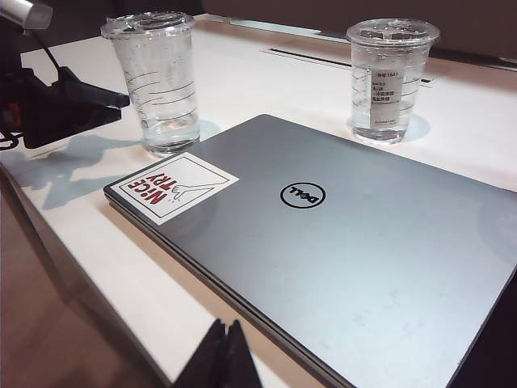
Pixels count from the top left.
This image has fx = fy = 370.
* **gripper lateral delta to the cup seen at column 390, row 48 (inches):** right: 5.0
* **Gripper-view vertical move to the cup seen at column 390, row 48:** up
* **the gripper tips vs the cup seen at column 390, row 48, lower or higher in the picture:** lower
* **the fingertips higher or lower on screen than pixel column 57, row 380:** higher
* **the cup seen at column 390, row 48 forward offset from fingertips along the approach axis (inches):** 12.8
